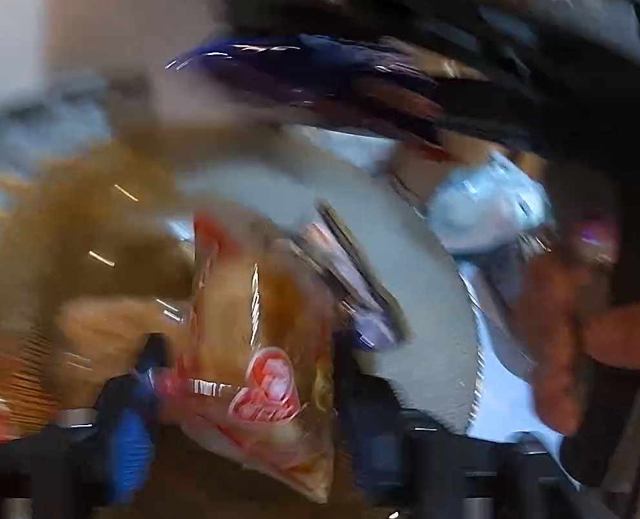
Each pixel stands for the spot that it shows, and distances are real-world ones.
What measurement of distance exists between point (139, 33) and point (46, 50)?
0.258ft

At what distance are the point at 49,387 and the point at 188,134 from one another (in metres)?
0.198

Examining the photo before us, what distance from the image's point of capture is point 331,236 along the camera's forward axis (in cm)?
27.1

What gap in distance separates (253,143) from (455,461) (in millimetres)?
263

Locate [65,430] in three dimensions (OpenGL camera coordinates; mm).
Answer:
(-54, -39, -68)

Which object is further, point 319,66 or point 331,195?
point 331,195

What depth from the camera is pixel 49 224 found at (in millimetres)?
195

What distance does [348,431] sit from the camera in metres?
0.086

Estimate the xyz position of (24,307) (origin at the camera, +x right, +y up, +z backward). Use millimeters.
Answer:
(-149, -27, -162)

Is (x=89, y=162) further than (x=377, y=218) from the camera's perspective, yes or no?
No

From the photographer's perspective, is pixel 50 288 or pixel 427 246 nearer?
pixel 50 288

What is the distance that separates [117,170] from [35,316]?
0.395 feet

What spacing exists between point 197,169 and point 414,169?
9.13 inches

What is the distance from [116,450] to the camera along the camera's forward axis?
0.228 ft

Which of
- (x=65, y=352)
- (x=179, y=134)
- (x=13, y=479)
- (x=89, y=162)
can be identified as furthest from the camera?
(x=179, y=134)

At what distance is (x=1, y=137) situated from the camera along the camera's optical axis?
18.2 centimetres

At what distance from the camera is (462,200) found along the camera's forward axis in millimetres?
357

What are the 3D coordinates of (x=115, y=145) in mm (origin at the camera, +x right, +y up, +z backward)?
(-138, 79, -239)

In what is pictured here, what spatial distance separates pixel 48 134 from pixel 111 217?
2.98 inches

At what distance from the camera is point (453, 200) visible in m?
0.361

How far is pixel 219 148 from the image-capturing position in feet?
0.928

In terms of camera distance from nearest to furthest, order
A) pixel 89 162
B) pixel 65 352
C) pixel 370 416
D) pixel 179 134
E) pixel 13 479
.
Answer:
1. pixel 13 479
2. pixel 370 416
3. pixel 65 352
4. pixel 89 162
5. pixel 179 134

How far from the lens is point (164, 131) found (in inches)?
10.13
